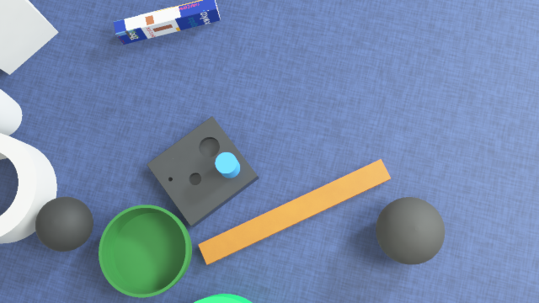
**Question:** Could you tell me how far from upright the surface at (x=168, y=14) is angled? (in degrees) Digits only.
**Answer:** 89

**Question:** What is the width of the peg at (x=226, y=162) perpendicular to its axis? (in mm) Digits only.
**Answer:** 22

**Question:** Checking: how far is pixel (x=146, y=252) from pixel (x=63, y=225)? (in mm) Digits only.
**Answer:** 90

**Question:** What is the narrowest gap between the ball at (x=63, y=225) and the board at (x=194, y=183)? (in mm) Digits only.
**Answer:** 74

